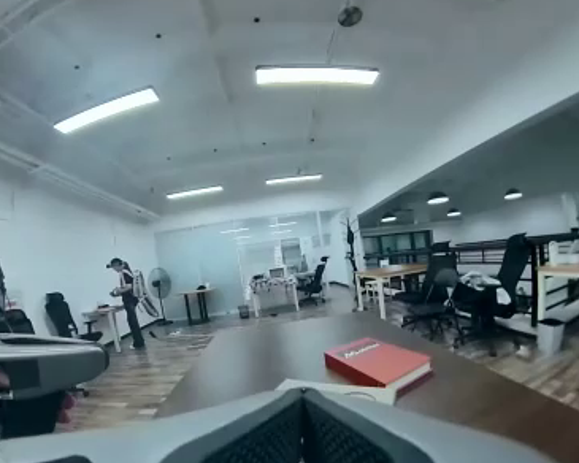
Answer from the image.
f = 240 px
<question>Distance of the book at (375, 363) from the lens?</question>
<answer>48.0 centimeters.</answer>
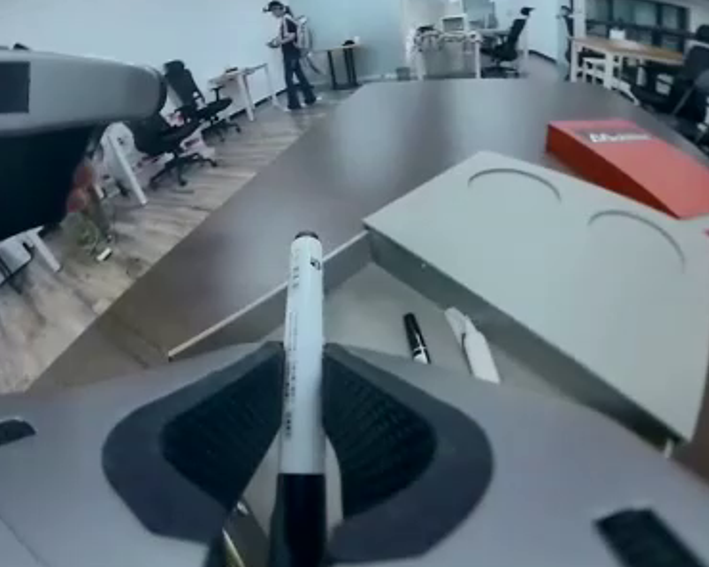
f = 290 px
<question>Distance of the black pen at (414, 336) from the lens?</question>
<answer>18.7 centimeters.</answer>
